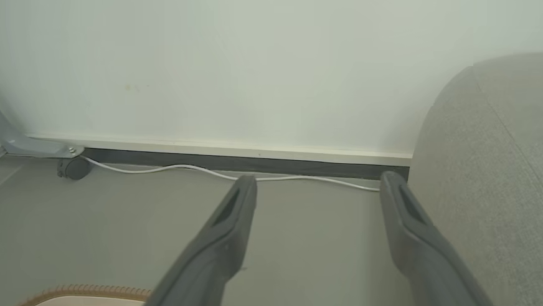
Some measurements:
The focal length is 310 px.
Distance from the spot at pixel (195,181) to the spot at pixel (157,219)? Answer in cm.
roughly 12.5cm

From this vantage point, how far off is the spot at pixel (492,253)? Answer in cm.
I'd estimate 19.4cm.

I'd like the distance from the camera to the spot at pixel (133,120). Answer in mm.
Around 775mm.

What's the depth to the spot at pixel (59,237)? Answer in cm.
Maybe 68.9cm.

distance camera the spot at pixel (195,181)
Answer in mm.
The spot at pixel (195,181) sits about 775mm away.

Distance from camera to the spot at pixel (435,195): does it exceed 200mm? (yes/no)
Yes.

